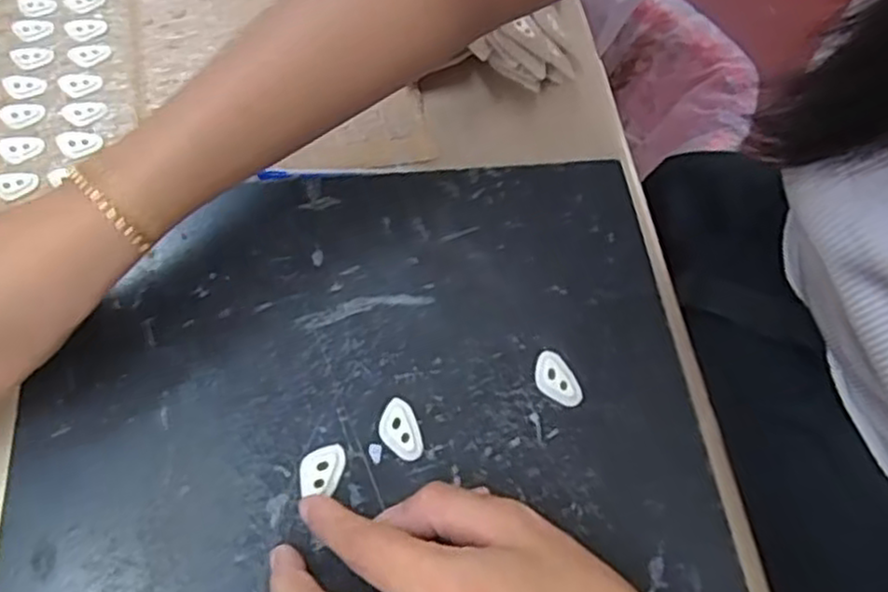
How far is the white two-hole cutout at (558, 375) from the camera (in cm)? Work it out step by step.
Edges: (539, 354), (578, 406)
Actual span: about 3.0 cm
Span in pixels = sqrt((578 - 539)^2 + (406 - 354)^2) = 65 px
Focal length: about 720 px
Depth = focal length * actual span / span in pixels = 720 * 3.0 / 65 = 33.2 cm
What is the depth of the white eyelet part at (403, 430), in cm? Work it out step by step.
Edges: (389, 401), (414, 461)
Actual span: about 2.9 cm
Span in pixels = sqrt((414 - 389)^2 + (461 - 401)^2) = 65 px
Depth = focal length * actual span / span in pixels = 720 * 2.9 / 65 = 32.1 cm
